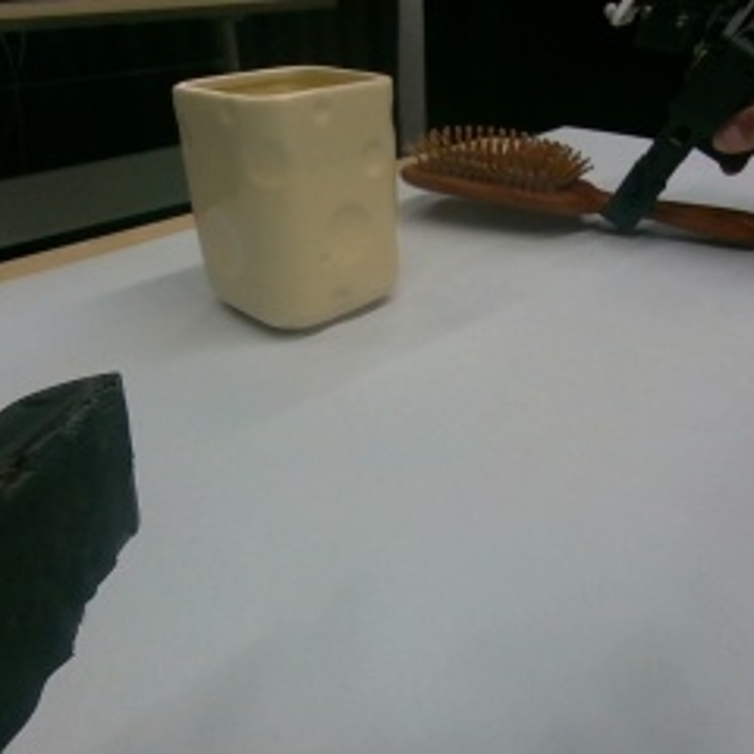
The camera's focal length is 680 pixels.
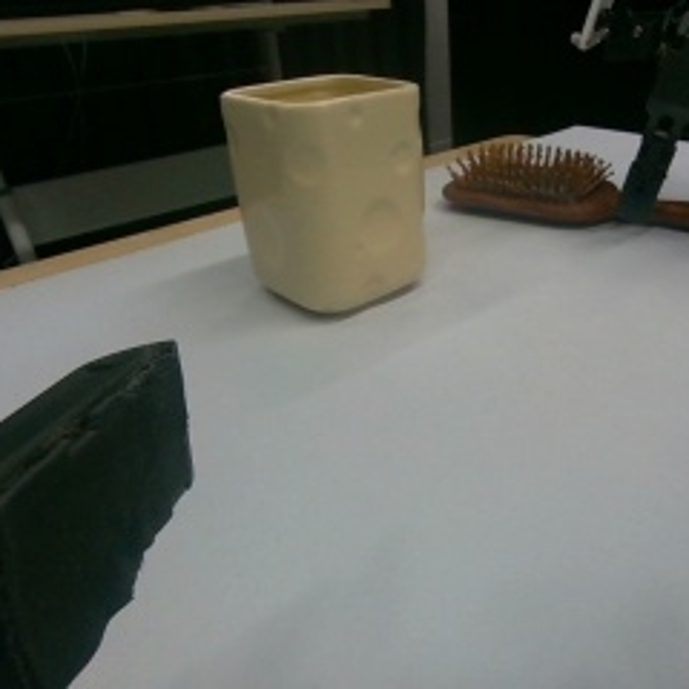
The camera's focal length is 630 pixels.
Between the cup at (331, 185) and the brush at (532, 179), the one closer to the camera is the cup.
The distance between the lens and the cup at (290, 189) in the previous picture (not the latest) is 11.6 in.
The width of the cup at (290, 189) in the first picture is 3.9 in.
